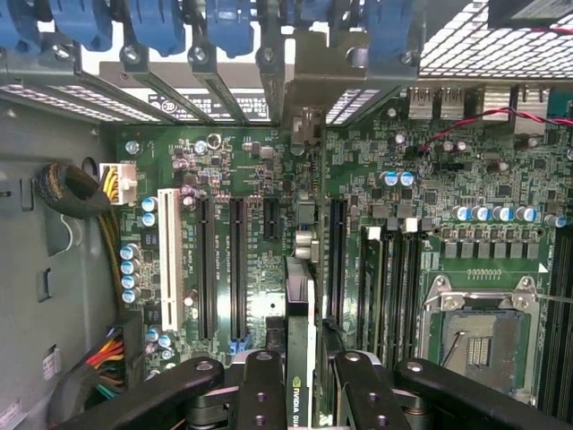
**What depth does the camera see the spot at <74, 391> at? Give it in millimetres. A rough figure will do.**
168

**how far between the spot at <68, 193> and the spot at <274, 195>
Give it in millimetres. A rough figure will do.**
109

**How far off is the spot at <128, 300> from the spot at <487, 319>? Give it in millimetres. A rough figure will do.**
227

